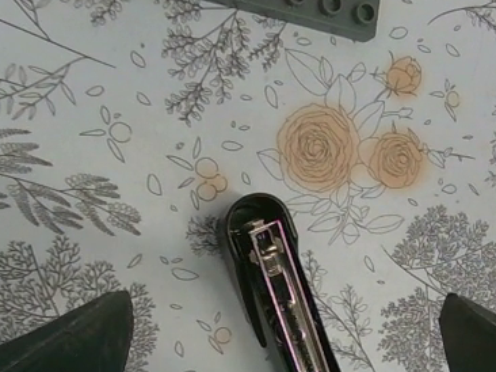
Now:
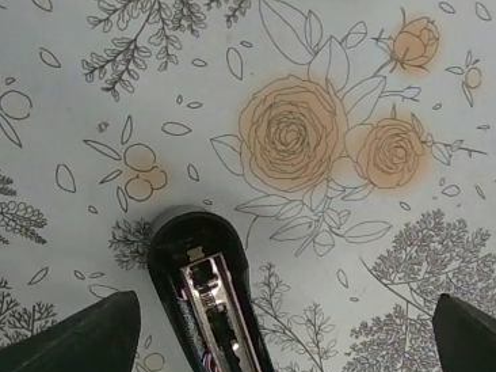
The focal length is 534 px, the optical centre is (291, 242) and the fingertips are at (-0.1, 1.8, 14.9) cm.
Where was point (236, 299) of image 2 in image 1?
[292, 263]
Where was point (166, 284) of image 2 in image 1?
[232, 259]
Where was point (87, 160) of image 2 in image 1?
[169, 171]
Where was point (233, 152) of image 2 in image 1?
[274, 162]
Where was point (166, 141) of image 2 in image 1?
[225, 155]
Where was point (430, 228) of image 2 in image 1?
[436, 221]
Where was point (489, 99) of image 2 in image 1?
[469, 115]
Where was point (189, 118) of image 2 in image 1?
[240, 138]
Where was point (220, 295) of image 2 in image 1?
[278, 261]
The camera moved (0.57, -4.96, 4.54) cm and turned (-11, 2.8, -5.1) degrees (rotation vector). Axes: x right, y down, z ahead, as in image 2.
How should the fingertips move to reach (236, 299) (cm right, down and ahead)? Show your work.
Match in image 1: (292, 263)
Lens distortion: small
With the camera's turn undone = (292, 263) rotated by (11, -2.8, 5.1) degrees = (268, 159)
Parallax in y = 159 - 299 = -140 px
Pixels from centre = 159 - 242 = -83 px
Depth = (focal length * move down - pixels from centre * move ahead) / parallax = (534 * (-4.96) - (-83) * 4.54) / (-140) = (-2648.64 - (-376.82)) / (-140) = -2271.82 / (-140) = 16.2 cm
Right of the camera = (x - centre x) * depth / focal length = (236 - 291) * 16.2 / 534 = -1.7 cm
Down from the camera = (y - centre y) * depth / focal length = (299 - 242) * 16.2 / 534 = 1.7 cm
Offset = (right, down, depth) - fingertips = (-1.7, 1.7, 16.2) - (-0.1, 1.8, 14.9) = (-1.6, -0.1, 1.3) cm
Is that point where the fingertips would close? maybe
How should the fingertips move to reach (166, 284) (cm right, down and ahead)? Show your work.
Match in image 1: (232, 259)
Lens distortion: small
With the camera's turn undone = (232, 259) rotated by (11, -2.8, 5.1) degrees = (208, 149)
Parallax in y = 149 - 284 = -135 px
Pixels from centre = 149 - 242 = -93 px
Depth = (focal length * move down - pixels from centre * move ahead) / parallax = (534 * (-4.96) - (-93) * 4.54) / (-135) = (-2648.64 - (-422.22)) / (-135) = -2226.42 / (-135) = 16.5 cm
Right of the camera = (x - centre x) * depth / focal length = (166 - 291) * 16.5 / 534 = -3.9 cm
Down from the camera = (y - centre y) * depth / focal length = (284 - 242) * 16.5 / 534 = 1.3 cm
Offset = (right, down, depth) - fingertips = (-3.9, 1.3, 16.5) - (-0.1, 1.8, 14.9) = (-3.8, -0.5, 1.6) cm
Is that point where the fingertips would close? maybe
